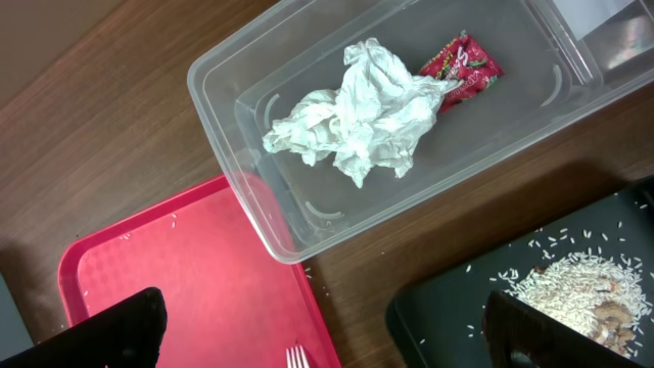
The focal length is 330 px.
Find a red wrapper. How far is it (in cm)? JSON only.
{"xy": [462, 62], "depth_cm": 30.7}
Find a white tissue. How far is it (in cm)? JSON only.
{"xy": [364, 122], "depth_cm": 30.4}
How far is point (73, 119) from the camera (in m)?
0.42
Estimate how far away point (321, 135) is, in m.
0.32
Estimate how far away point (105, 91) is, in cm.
40.8
